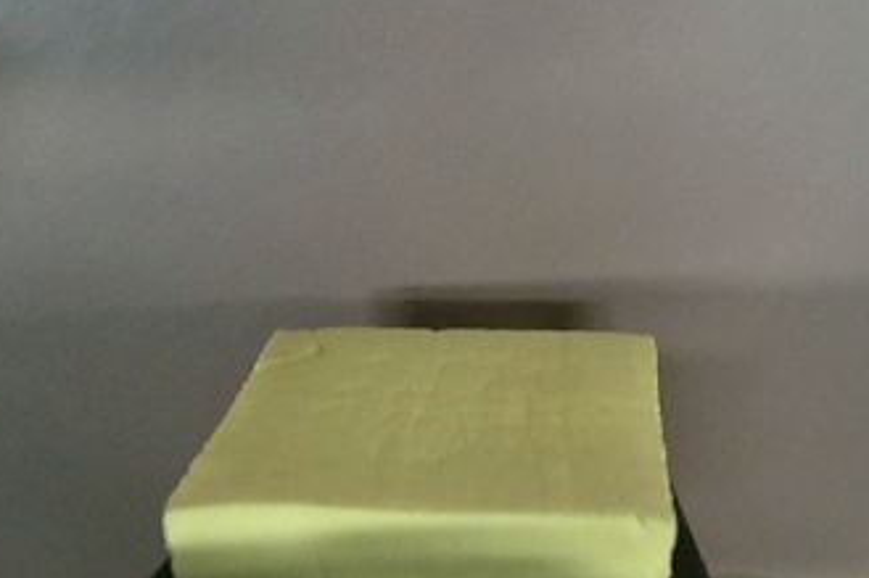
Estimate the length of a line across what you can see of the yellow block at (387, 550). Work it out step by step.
Physical span ≈ 5.7 cm
Edges: (170, 550), (669, 550)
Span in pixels = 669 - 170 = 499 px
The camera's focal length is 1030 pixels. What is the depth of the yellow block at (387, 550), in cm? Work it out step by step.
Distance from the camera = focal length * physical span / span in pixels = 1030 * 5.7 / 499 = 11.8 cm
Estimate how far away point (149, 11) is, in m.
0.184
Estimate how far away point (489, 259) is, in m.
0.191
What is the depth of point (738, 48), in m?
0.177
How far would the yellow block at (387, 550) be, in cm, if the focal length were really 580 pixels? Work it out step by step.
Distance from the camera = focal length * physical span / span in pixels = 580 * 5.7 / 499 = 6.6 cm
